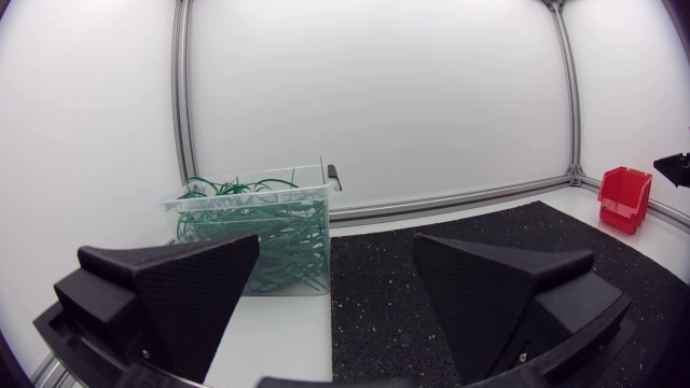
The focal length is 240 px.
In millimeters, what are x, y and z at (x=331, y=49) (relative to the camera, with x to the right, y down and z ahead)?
(-9, -322, 561)

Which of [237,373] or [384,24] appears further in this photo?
[384,24]

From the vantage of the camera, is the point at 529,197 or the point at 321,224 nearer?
the point at 321,224

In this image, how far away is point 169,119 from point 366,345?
649 millimetres

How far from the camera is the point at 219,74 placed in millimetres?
564

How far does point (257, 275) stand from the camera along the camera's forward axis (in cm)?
33.4

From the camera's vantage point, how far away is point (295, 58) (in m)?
0.564

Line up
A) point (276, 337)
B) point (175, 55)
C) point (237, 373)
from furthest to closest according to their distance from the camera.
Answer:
point (175, 55)
point (276, 337)
point (237, 373)

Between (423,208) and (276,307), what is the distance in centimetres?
44.5

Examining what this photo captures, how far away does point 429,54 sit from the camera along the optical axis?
566 mm

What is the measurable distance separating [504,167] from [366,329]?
0.659 metres

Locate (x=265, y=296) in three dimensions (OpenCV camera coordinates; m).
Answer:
(-0.110, 0.192, 0.344)

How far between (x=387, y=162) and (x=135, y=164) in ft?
1.982

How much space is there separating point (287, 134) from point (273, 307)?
41.6 centimetres

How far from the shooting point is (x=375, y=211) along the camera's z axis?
1.985 ft

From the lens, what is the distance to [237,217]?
11.77 inches

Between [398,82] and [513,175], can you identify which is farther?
[513,175]

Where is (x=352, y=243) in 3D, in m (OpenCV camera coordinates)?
(0.035, 0.136, 0.485)

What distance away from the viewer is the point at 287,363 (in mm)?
212

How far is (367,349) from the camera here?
216mm

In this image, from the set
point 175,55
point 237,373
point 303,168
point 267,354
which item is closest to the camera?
point 237,373

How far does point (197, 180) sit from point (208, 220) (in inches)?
6.99

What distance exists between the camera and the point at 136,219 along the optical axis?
0.375 meters
